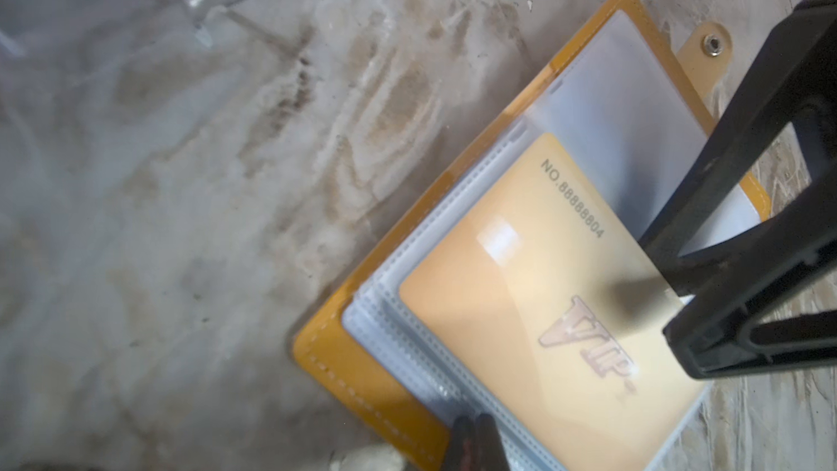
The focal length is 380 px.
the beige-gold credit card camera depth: 96 mm
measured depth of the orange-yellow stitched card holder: 92 mm
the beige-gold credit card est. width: 54 mm
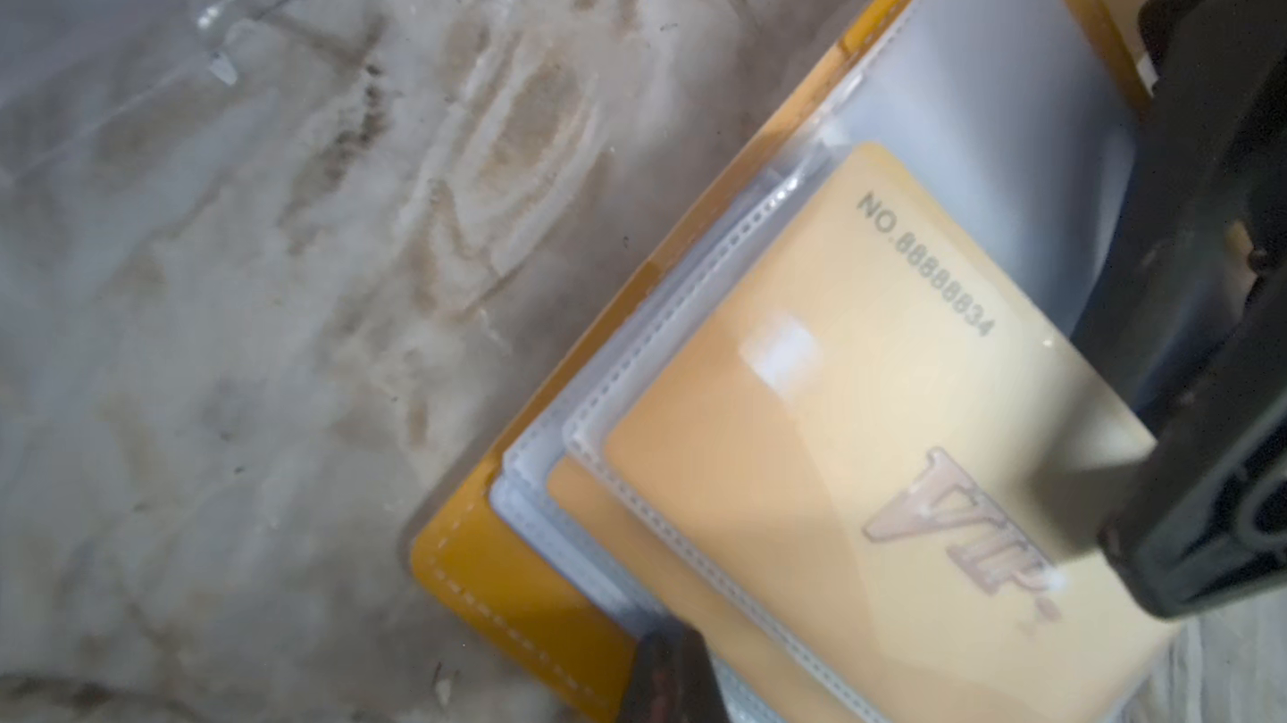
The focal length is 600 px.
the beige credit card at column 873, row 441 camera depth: 85 mm
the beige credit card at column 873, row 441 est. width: 56 mm
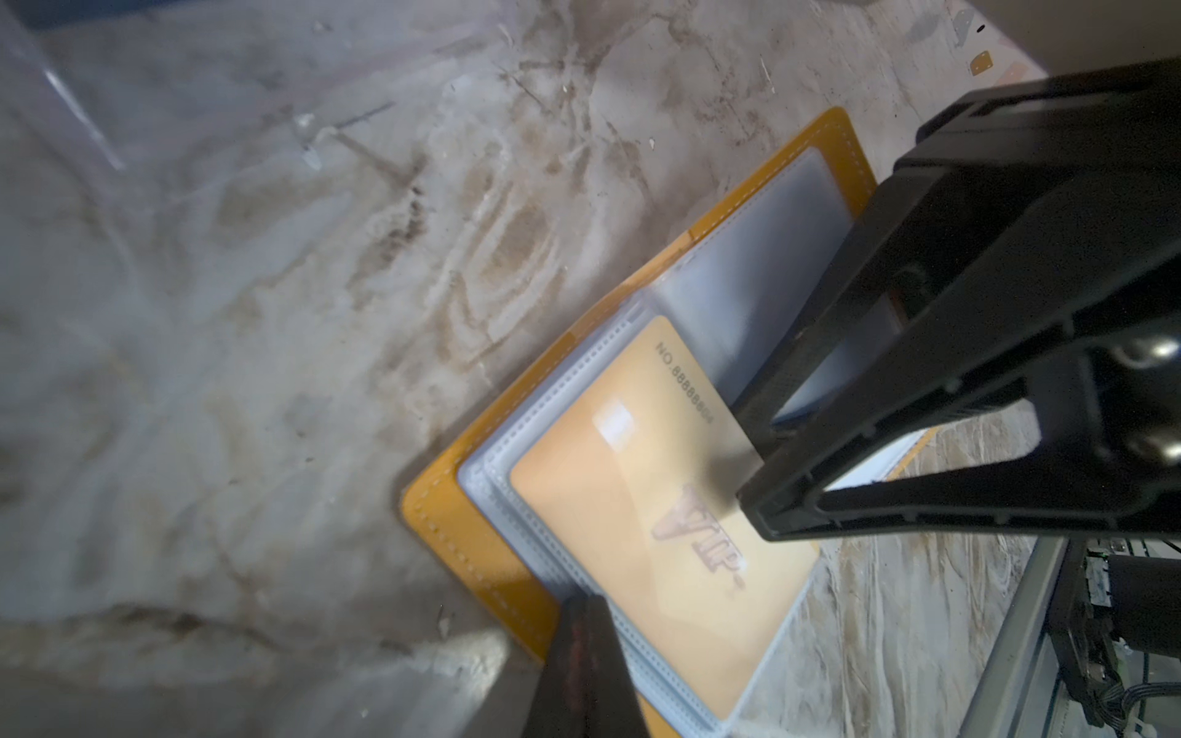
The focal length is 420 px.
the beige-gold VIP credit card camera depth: 98 mm
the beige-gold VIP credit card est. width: 54 mm
